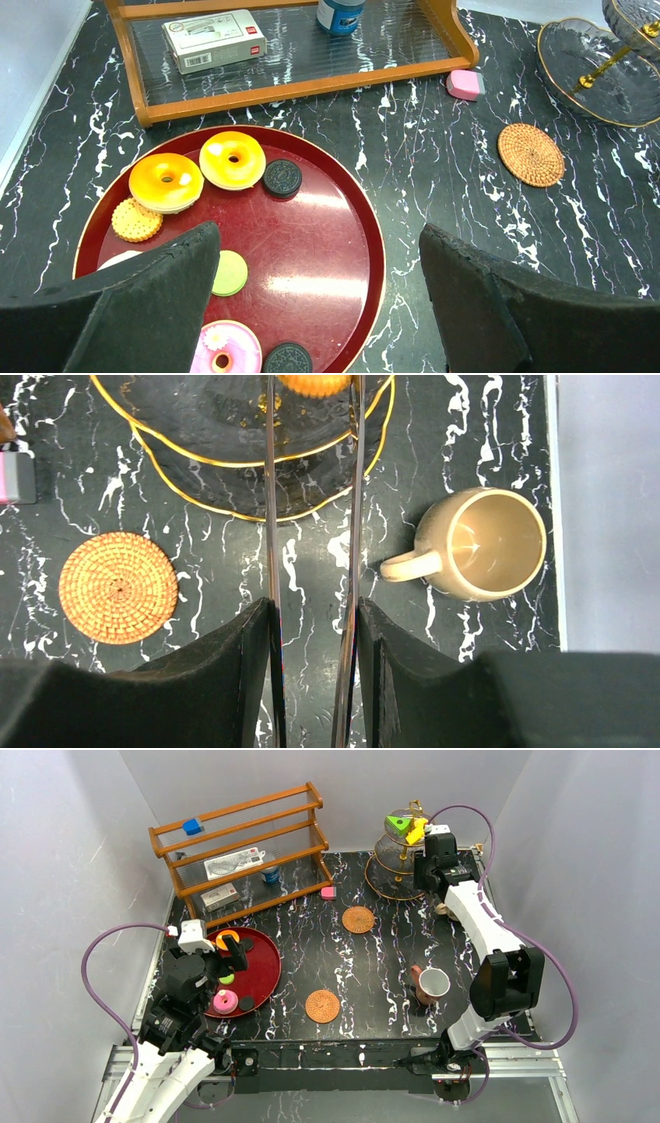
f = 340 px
Input: How far away is the beige mug at (x=482, y=542) from the hand's fingertips? Report lengths in meters. Number only.
Output: 0.246
